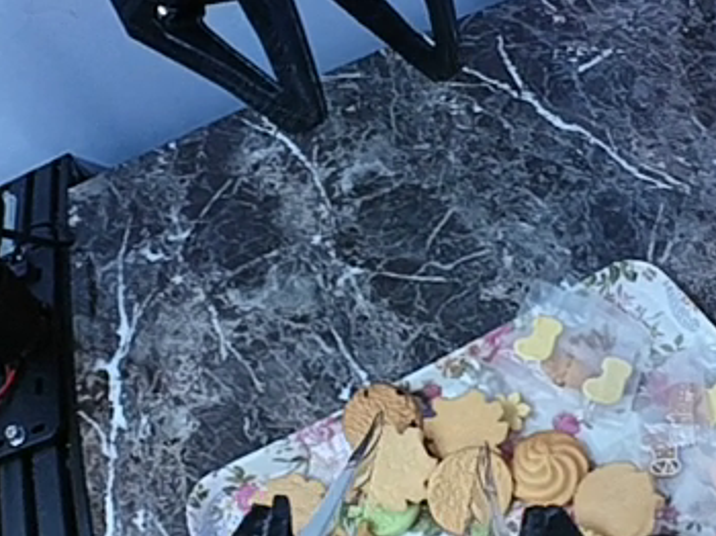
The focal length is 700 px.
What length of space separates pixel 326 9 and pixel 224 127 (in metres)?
0.144

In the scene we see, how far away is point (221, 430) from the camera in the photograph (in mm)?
405

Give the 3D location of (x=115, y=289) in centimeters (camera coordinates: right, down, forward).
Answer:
(-18.0, 1.9, 50.2)

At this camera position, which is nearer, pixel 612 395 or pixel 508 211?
pixel 612 395

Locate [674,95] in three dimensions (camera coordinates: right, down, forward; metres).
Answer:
(0.237, -0.126, 0.476)

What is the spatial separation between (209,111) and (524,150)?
12.60 inches

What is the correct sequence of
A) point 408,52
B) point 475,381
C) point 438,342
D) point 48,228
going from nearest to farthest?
point 408,52, point 475,381, point 438,342, point 48,228

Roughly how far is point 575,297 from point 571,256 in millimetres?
44

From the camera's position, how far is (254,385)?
1.377 ft

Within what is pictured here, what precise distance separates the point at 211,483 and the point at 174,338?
0.399 feet

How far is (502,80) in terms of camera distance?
0.537 metres

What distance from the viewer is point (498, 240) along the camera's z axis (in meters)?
0.440

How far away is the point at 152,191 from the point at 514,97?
30.3cm

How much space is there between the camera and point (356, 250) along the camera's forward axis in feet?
1.526

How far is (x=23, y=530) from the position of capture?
15.31 inches

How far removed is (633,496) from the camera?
0.975 ft

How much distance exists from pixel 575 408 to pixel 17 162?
54.9 cm

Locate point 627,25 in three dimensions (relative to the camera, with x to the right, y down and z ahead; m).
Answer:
(0.230, -0.204, 0.543)

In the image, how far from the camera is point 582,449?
0.328m

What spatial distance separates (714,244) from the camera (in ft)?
1.280

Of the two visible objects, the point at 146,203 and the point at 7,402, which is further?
the point at 146,203

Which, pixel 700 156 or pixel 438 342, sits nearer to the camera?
pixel 438 342

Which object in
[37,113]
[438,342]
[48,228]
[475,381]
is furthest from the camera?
[37,113]
